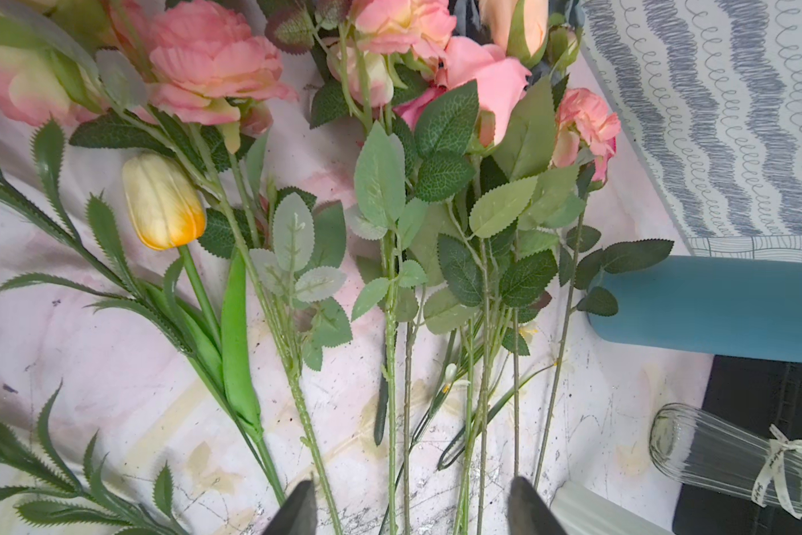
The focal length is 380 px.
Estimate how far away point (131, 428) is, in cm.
20.7
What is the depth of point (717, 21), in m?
0.37
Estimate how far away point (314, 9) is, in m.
0.19
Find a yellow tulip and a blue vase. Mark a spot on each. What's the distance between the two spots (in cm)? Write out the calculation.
Yellow tulip: at (164, 199), depth: about 18.4 cm
Blue vase: at (726, 306), depth: about 33.8 cm
Offset in the image plane: about 40.0 cm
Depth offset = 33.8 - 18.4 = 15.4 cm
Straight-line distance = sqrt(offset in the image plane^2 + depth offset^2) = sqrt(40.0^2 + 15.4^2) = 42.9 cm
